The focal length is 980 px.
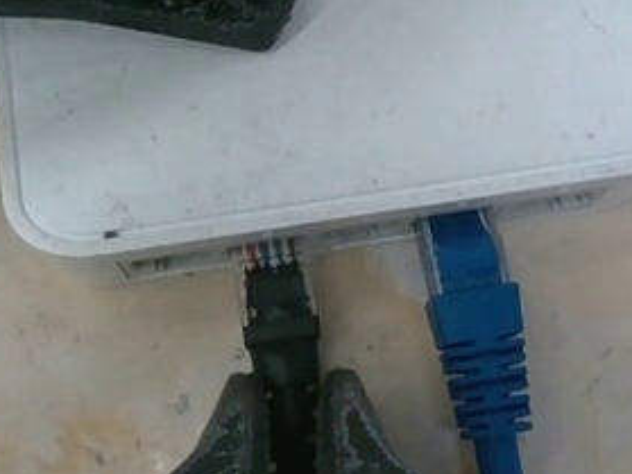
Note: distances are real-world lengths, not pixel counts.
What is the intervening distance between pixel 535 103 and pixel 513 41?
0.010 meters

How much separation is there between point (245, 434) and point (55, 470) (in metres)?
0.051

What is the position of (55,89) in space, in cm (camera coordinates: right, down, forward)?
(-3.8, -2.2, 14.4)

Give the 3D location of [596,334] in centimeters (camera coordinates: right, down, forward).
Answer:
(4.6, 1.6, 15.9)

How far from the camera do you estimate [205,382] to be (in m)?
0.155

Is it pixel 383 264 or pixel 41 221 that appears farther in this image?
pixel 383 264

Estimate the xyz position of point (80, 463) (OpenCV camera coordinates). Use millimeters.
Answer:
(-36, 35, 151)

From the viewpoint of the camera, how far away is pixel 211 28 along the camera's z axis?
0.455 ft

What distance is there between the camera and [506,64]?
148 mm

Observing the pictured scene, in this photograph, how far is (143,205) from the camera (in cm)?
14.1

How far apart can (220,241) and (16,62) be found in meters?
0.040

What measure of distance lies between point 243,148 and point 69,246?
0.028 metres

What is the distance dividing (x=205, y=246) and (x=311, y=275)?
2.4 centimetres

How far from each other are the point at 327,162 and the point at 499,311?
3.4 centimetres

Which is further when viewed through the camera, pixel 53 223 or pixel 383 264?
pixel 383 264

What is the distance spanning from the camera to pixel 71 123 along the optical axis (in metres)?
0.143

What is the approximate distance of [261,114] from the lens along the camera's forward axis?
14.4cm

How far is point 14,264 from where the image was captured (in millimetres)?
159

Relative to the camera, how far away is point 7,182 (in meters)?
0.140

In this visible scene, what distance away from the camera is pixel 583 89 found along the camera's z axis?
147mm
